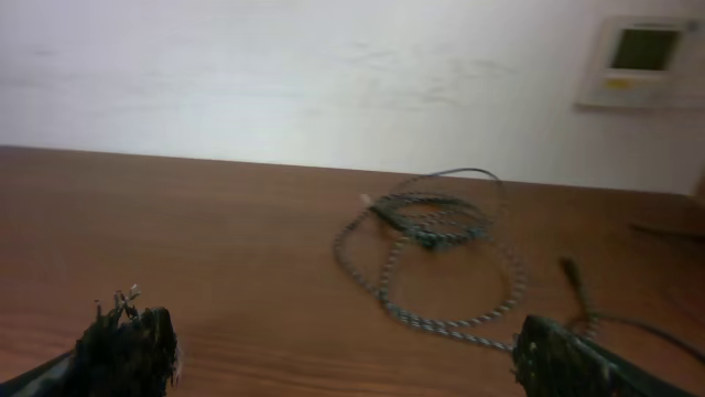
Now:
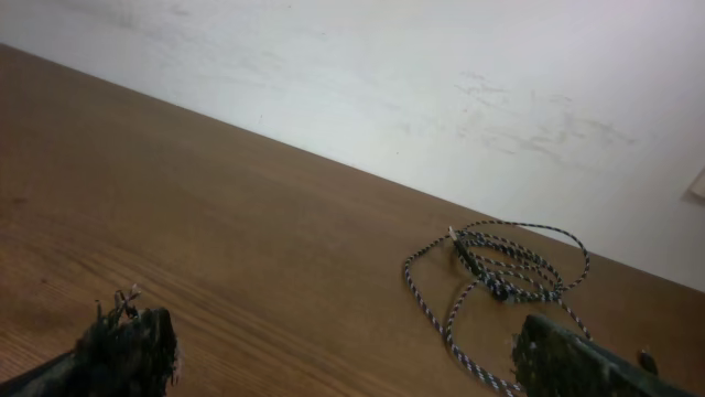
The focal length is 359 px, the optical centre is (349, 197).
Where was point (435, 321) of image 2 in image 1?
[370, 286]
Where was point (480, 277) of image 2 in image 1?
[407, 233]
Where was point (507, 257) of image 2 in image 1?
[431, 208]
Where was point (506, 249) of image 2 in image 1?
[429, 201]
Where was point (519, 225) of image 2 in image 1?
[438, 174]
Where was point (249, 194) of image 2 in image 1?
[165, 219]
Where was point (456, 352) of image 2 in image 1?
[392, 309]
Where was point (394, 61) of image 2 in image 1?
[279, 49]
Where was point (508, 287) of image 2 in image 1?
[433, 235]
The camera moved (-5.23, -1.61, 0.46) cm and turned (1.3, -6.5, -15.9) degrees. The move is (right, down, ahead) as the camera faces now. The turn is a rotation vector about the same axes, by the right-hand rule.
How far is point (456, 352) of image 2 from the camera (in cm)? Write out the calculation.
Same point in image 1: (392, 309)
Lens distortion: small
Corrected for the turn = (392, 309) rotated by (-1.3, 6.5, 15.9) degrees = (399, 333)
Disparity in x = 399 - 456 = -57 px
Pixels from centre = 399 - 349 = 50 px
Depth = (focal length · move right - pixels from centre · move ahead) / disparity = (359 · (-5.23) - 50 · 0.46) / (-57) = (-1877.57 - 23) / (-57) = -1900.57 / (-57) = 33.3 cm
